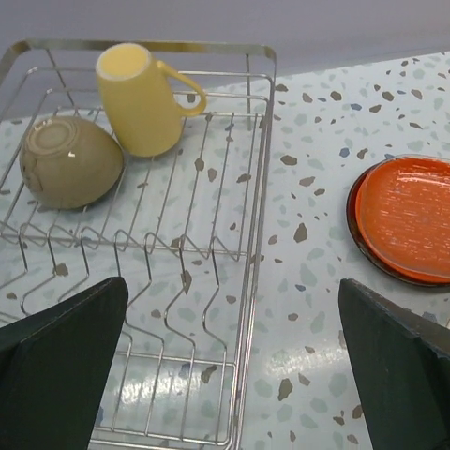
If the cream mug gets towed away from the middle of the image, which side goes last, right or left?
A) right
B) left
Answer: A
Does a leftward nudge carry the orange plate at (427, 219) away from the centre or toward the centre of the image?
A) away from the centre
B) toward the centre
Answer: B
